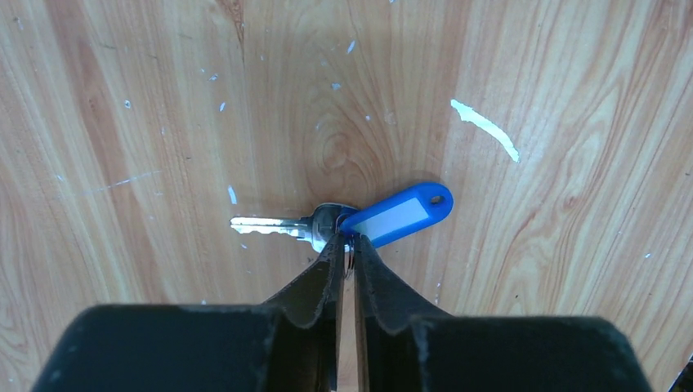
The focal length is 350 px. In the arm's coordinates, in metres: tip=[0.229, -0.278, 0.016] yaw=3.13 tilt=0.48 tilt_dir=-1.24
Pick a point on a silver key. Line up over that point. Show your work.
Silver key: at (311, 229)
Spot straight below the gripper: (351, 234)
Gap right in the image ≈ -0.017 m
Gap up in the image ≈ 0.003 m
Image right, in the arm's axes = (cos(yaw), sin(yaw)) = (cos(3.13), sin(3.13)) = (-1.000, 0.012)
Image up, in the arm's axes = (-sin(yaw), cos(yaw)) = (-0.012, -1.000)
Move = gap right × image right + gap up × image up = -0.017 × (-1.000, 0.012) + 0.003 × (-0.012, -1.000) = (0.017, -0.003) m
Goal = tip + move = (0.229, -0.278) + (0.017, -0.003) = (0.246, -0.281) m
Distance to move = √(0.017² + (-0.003)²) = 0.017 m
Lined up before moving (within 0.02 m)? 0.017 < 0.02, so yes
